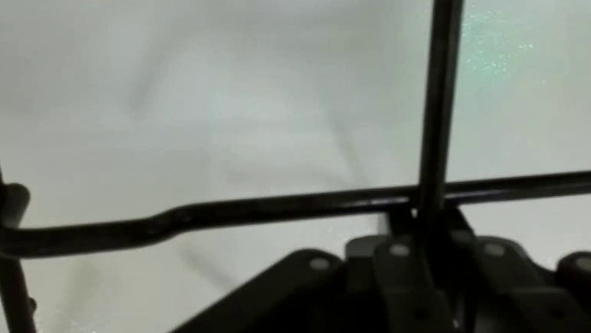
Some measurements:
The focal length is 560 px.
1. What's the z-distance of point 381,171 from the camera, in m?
about 0.343 m
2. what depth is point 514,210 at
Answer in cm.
about 34.9 cm
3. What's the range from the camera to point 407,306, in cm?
about 9.8 cm
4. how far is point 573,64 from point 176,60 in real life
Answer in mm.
about 256 mm
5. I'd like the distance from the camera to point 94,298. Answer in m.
about 0.313 m
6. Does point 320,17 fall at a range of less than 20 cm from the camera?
nope
